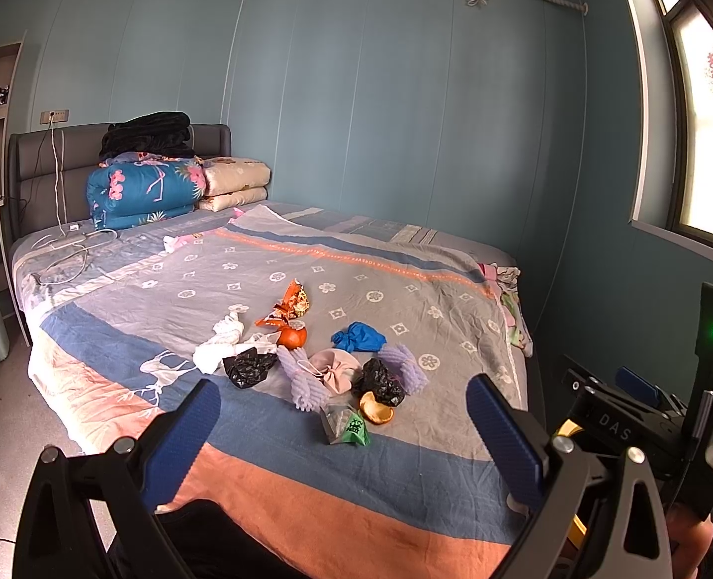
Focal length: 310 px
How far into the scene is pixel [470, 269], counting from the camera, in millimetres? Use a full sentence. The estimated depth of pixel [470, 269] from the camera is 986 millimetres.
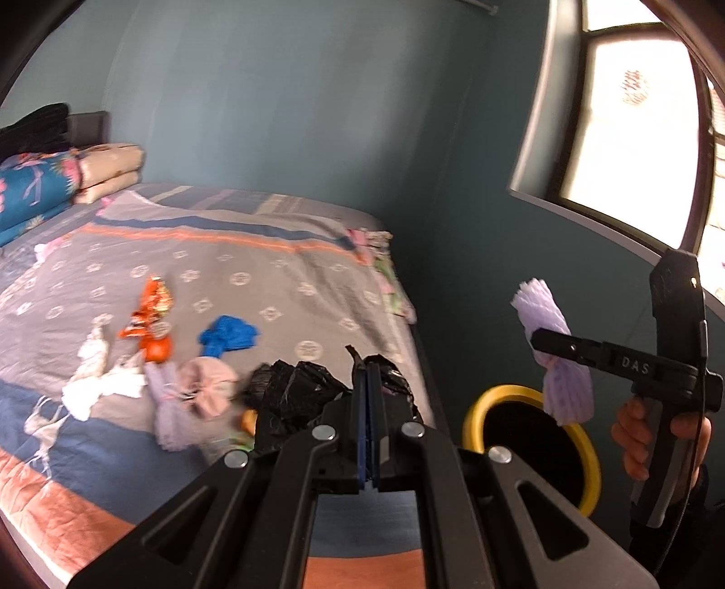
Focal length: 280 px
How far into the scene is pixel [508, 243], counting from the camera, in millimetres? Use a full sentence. The estimated depth of pixel [508, 243] from the camera is 860 millimetres.
